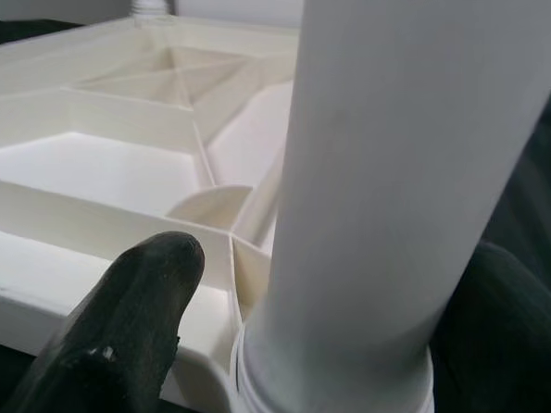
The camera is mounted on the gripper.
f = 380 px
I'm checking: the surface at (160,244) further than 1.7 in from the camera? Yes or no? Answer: yes
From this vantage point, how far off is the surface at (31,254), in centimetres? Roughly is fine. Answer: 15 cm
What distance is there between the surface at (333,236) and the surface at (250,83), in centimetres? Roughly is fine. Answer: 32 cm
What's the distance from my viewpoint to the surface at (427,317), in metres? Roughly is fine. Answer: 0.07 m
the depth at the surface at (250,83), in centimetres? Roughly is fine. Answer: 35 cm
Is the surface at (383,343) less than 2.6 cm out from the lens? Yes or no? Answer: no
